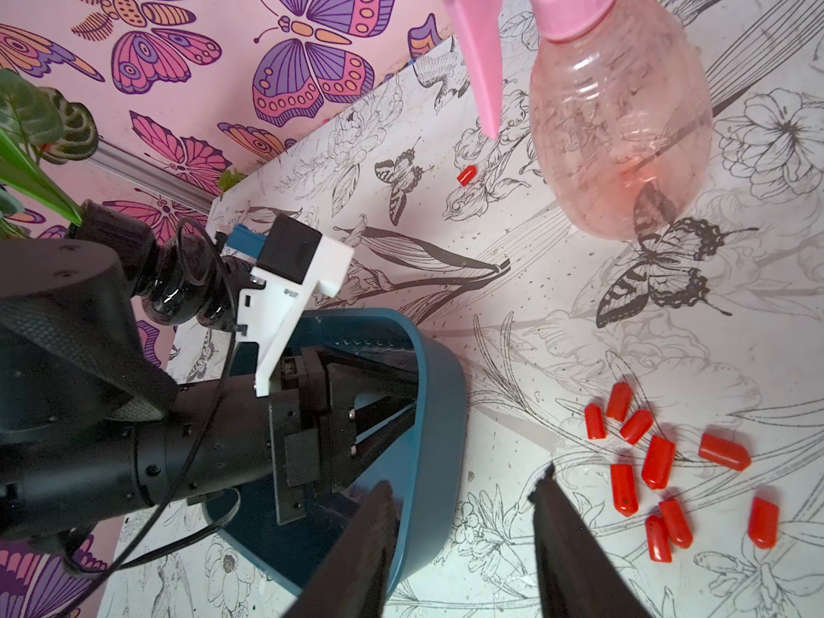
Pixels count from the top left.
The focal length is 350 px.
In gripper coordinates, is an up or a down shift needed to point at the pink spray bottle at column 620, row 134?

up

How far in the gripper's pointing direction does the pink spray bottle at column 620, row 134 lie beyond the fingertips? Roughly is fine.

0.10m

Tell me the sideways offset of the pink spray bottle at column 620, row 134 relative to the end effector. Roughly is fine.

0.07m to the right

